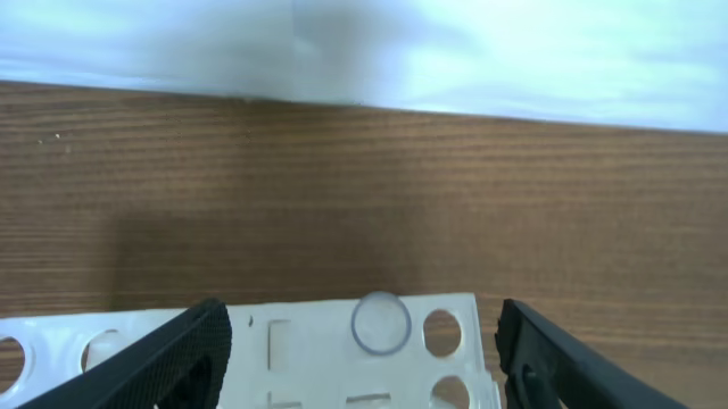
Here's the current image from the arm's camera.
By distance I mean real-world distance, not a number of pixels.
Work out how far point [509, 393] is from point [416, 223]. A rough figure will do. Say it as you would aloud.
One hundred sixty-seven millimetres
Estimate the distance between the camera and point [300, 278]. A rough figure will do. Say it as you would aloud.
Two hundred twenty-nine millimetres
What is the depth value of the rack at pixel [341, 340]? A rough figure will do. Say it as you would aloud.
One hundred thirty-four millimetres
